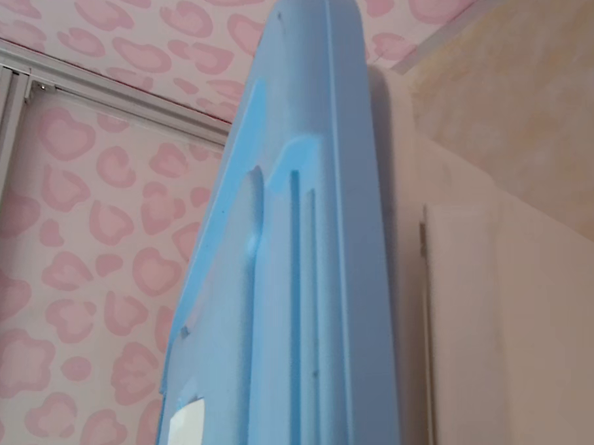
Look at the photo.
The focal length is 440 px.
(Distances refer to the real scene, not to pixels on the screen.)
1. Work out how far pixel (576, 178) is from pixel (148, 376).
24.6 in
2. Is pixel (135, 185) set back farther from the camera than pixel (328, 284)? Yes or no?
yes
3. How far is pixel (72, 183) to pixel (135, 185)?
3.4 in
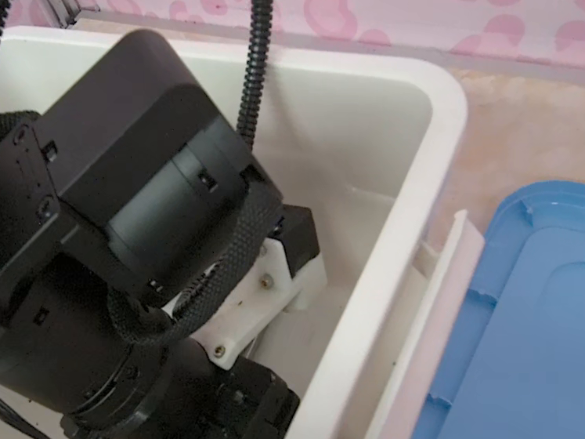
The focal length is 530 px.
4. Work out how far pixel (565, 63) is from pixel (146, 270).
18.0 in
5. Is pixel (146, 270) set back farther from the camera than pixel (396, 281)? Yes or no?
no
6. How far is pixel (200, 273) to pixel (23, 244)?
2.3 in
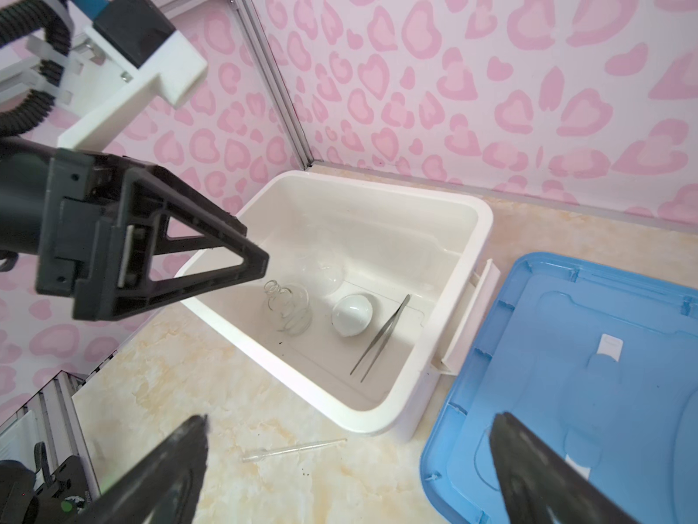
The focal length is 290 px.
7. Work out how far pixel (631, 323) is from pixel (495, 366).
6.2 in
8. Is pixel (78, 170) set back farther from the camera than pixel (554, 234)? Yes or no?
no
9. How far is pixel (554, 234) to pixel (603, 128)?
5.6 in
